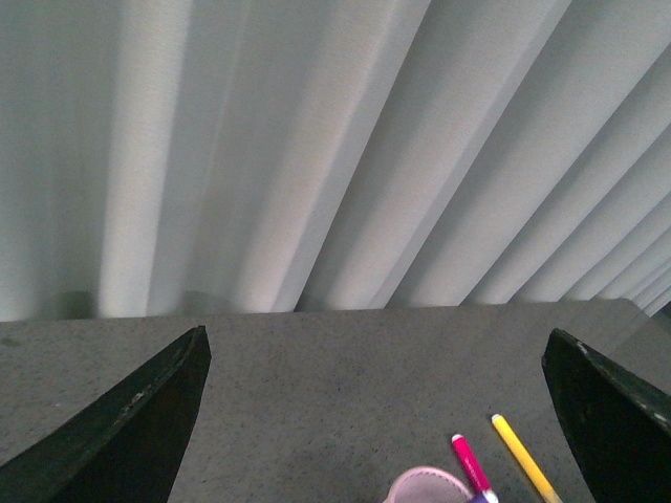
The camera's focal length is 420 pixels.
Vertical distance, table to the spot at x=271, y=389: 0.0 centimeters
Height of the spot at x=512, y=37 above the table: 40.7 centimeters
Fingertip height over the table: 32.6 centimeters
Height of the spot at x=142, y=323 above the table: 0.0 centimeters
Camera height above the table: 39.3 centimeters
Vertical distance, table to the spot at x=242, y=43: 31.9 centimeters
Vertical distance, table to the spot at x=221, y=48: 31.3 centimeters
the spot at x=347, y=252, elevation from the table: 9.2 centimeters
